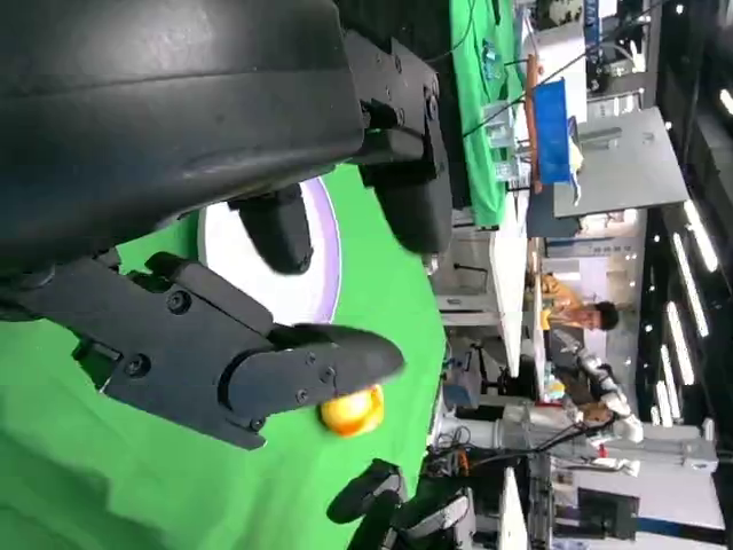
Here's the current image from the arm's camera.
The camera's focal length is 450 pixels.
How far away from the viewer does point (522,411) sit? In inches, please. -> 100.5 in
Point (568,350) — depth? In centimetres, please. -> 243.7 cm
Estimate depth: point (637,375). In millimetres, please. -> 4823 mm
